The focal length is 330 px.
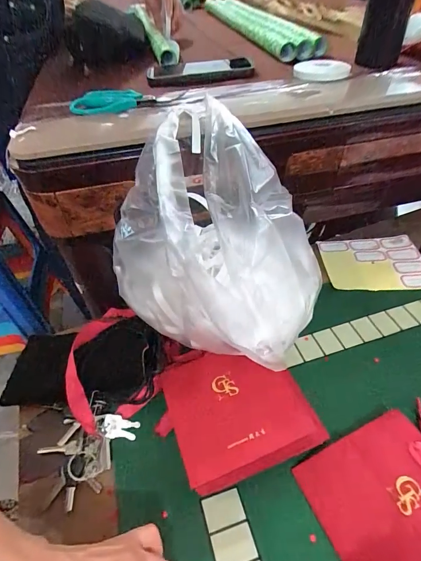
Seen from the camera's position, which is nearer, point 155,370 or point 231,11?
point 155,370

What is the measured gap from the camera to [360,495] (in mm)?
333

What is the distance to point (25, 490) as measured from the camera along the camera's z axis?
0.365m

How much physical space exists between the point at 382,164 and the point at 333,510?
435mm

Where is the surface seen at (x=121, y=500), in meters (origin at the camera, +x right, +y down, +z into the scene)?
(-0.096, 0.237, 0.357)

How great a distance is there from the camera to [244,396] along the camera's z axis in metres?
0.384

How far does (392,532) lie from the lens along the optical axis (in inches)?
12.24

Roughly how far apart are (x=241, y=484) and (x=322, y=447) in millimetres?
97

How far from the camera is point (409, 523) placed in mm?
314

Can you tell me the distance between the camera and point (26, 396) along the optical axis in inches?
17.03

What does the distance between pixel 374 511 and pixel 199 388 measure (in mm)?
213

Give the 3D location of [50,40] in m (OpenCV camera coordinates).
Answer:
(-0.306, -0.459, 0.633)

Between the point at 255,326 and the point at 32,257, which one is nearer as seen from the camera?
the point at 255,326

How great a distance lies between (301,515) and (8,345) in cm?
90.1

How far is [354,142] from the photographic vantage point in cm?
43.8

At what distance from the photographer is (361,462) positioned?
1.145 feet

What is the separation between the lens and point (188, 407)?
0.394m

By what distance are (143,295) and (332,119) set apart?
0.327 metres

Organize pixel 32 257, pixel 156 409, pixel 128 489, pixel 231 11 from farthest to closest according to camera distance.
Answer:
1. pixel 32 257
2. pixel 231 11
3. pixel 156 409
4. pixel 128 489

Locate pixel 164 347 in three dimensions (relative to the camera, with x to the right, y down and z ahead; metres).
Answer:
(-0.063, 0.091, 0.451)

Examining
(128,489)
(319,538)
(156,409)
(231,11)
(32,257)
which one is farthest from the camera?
(32,257)

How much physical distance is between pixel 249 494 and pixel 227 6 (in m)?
1.014

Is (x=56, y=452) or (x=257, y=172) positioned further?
(x=56, y=452)
